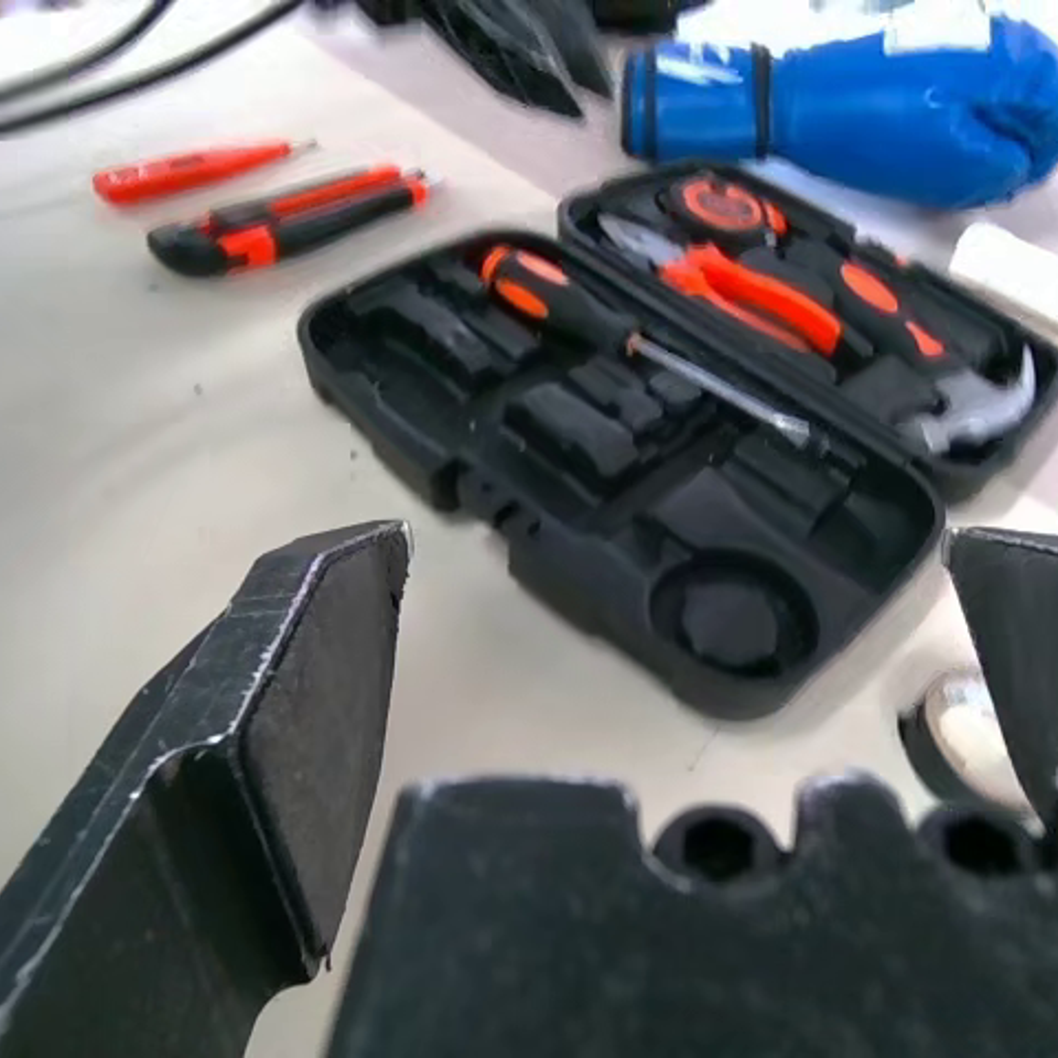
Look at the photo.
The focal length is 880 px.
Which side edge of the image, right or left, would the small all-orange screwdriver at (139,181) reach first if pushed sideways along the shortest route out?

left

Between the orange-and-black screwdriver at (532,285) and the small all-orange screwdriver at (139,181), which has the smaller pixel column number, counting from the image's left edge: the small all-orange screwdriver at (139,181) or the orange-and-black screwdriver at (532,285)?

the small all-orange screwdriver

